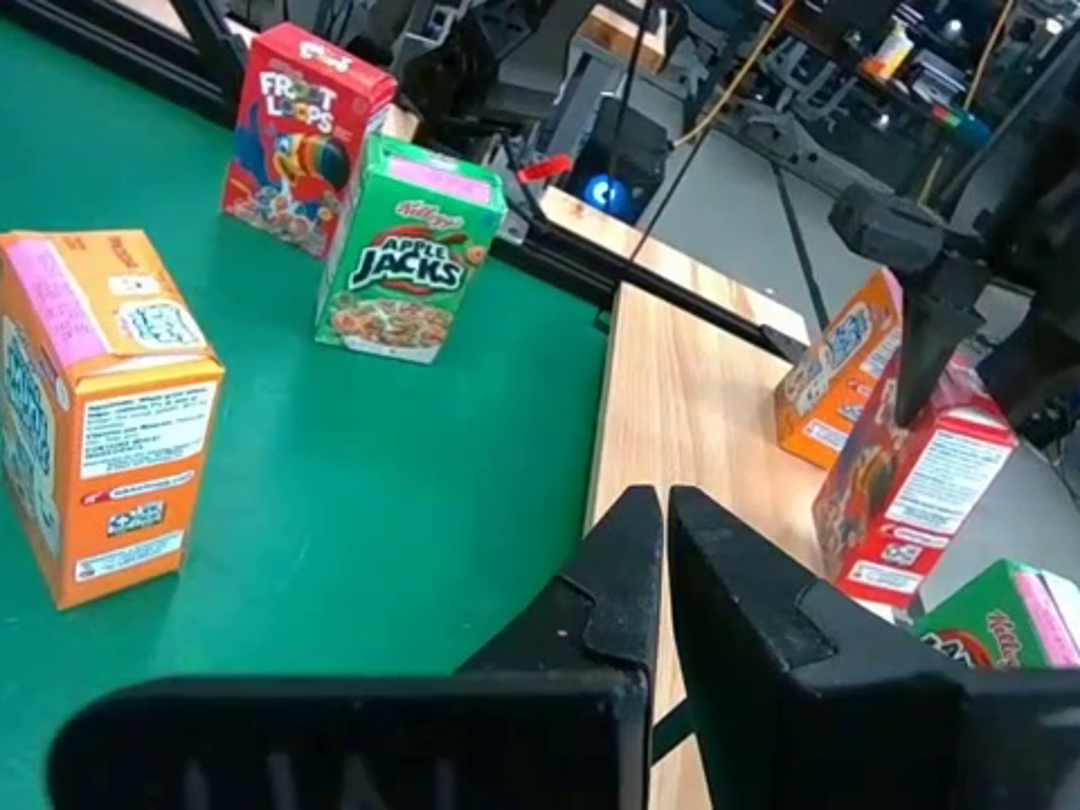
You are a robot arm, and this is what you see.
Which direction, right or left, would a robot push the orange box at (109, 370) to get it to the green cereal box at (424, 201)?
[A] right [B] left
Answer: [A] right
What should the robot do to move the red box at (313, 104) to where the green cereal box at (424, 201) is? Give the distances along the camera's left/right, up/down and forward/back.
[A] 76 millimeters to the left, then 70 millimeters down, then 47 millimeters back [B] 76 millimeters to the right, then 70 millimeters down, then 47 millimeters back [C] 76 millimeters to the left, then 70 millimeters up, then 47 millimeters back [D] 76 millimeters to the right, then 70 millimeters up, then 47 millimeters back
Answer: [B] 76 millimeters to the right, then 70 millimeters down, then 47 millimeters back
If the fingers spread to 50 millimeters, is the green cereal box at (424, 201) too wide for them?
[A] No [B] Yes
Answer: [B] Yes
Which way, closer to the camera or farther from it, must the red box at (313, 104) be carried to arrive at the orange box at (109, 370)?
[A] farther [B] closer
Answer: [B] closer
